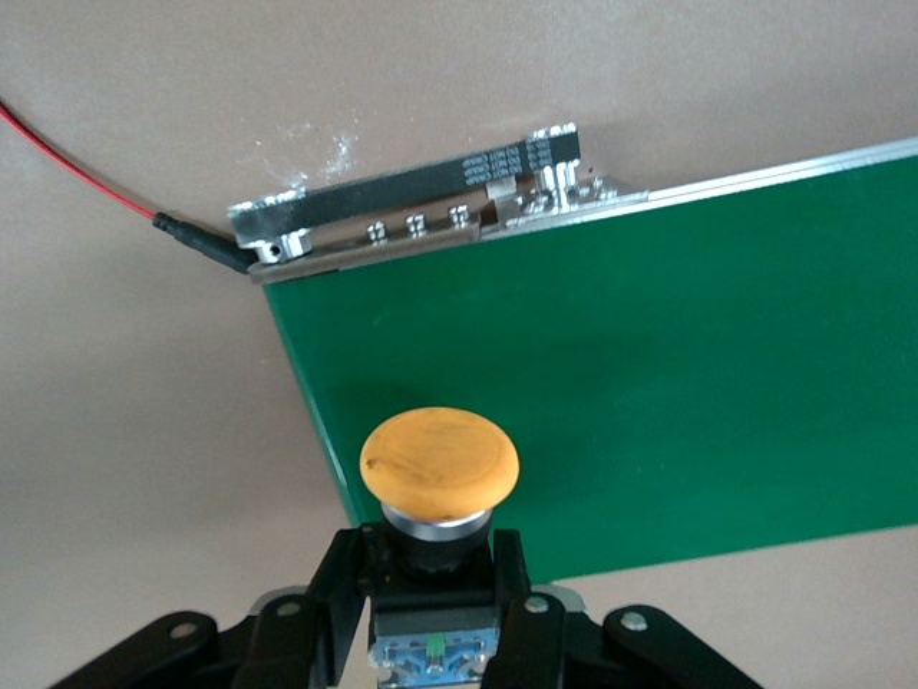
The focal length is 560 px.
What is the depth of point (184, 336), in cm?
26.9
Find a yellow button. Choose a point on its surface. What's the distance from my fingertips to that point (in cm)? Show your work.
Where the fingertips would meet: pixel (428, 560), depth ~ 16.4 cm
Yellow button: pixel (438, 462), depth ~ 13.5 cm
Forward = object depth - fingertip depth = 13.5 - 16.4 = -2.9 cm
Right of the fingertips ~ 0.4 cm
Down from the fingertips ~ -3.5 cm
Total distance = sqrt(forward**2 + right**2 + down**2) = sqrt((-2.9)**2 + 0.4**2 + (-3.5)**2) = 4.6 cm
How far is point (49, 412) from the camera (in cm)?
28.6
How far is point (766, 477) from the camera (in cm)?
21.2
